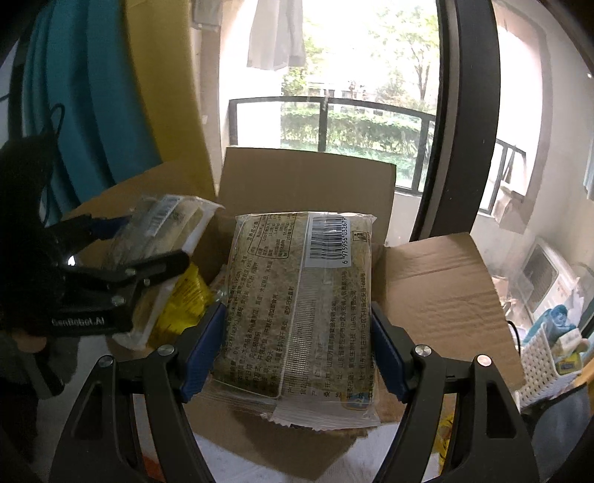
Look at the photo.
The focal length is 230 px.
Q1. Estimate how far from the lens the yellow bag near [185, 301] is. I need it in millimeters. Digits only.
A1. 239

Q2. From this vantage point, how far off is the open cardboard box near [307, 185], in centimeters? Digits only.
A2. 33.0

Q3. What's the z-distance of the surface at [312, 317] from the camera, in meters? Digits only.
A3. 0.104

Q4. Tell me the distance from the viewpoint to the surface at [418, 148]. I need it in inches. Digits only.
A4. 58.3

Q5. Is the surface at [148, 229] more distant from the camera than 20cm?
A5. No

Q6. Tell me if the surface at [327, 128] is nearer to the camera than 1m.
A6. No

